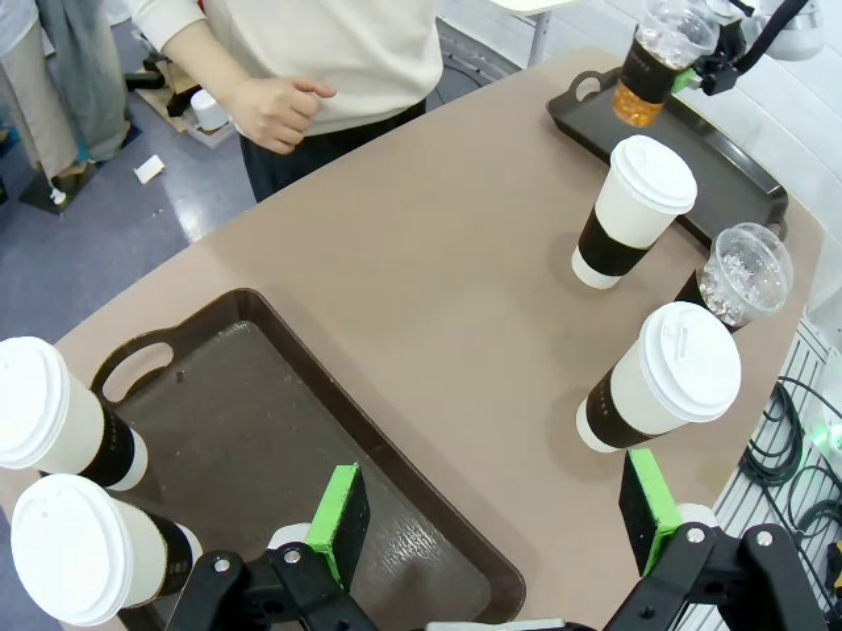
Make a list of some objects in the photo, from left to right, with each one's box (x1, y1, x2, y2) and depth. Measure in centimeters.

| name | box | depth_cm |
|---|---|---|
| white paper cup | [0, 338, 147, 490] | 22.3 |
| white paper cup | [11, 475, 201, 627] | 18.9 |
| dark brown tray | [92, 289, 525, 631] | 39.9 |
| white paper cup | [191, 89, 230, 131] | 172.0 |
| dark brown tray | [547, 68, 788, 247] | 63.8 |
| white paper cup | [571, 135, 697, 289] | 37.0 |
| white paper cup | [576, 302, 741, 452] | 28.7 |

